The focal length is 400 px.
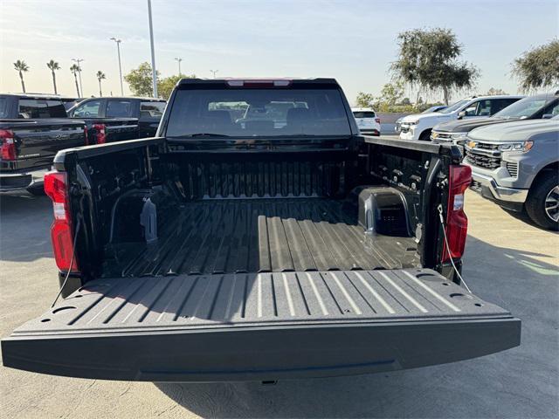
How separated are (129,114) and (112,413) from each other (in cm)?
1072

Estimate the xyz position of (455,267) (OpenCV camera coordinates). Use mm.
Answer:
(1115, 368, 2508)

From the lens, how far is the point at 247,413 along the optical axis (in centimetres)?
241

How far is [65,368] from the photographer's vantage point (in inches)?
69.7

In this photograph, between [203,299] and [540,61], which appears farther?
[540,61]

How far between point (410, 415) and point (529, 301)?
2214 mm

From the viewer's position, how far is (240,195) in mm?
4180

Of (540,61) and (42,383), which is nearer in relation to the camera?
(42,383)

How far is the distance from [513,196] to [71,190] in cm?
605

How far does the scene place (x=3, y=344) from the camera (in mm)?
1741

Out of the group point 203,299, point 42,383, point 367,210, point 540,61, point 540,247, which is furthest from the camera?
point 540,61

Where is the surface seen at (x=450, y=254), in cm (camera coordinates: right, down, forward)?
(107, 28, 249)

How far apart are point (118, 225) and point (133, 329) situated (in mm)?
1311

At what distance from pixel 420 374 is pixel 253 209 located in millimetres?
2074

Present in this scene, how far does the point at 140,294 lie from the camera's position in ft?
7.18

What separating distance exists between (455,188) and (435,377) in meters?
1.33

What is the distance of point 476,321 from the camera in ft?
6.07

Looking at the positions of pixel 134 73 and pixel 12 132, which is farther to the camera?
pixel 134 73

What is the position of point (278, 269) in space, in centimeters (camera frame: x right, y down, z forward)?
(-1, 40, 262)

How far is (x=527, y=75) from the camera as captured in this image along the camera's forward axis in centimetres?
3209

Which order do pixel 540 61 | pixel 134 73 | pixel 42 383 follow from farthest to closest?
pixel 134 73, pixel 540 61, pixel 42 383

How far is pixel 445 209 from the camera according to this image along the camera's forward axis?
248 centimetres

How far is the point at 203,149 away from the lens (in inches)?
157
